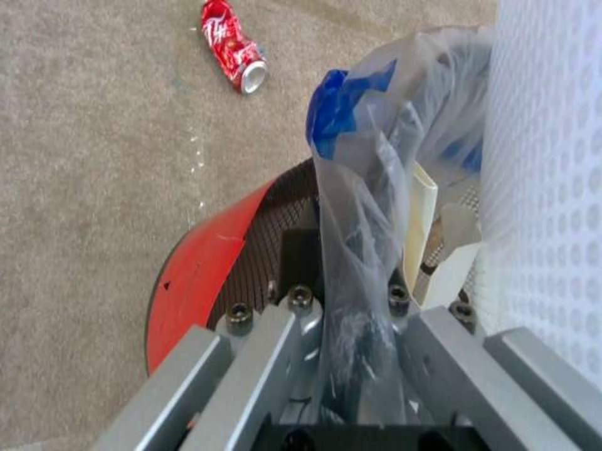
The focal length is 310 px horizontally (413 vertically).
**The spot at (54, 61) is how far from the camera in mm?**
Close to 437 millimeters.

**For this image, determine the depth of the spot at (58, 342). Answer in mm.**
Approximately 352 millimeters.

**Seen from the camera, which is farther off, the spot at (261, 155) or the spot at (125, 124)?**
The spot at (261, 155) sits farther back.

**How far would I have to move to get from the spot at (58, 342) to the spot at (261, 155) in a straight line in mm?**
Just about 338 millimeters.

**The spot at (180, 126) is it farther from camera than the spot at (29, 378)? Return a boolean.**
true

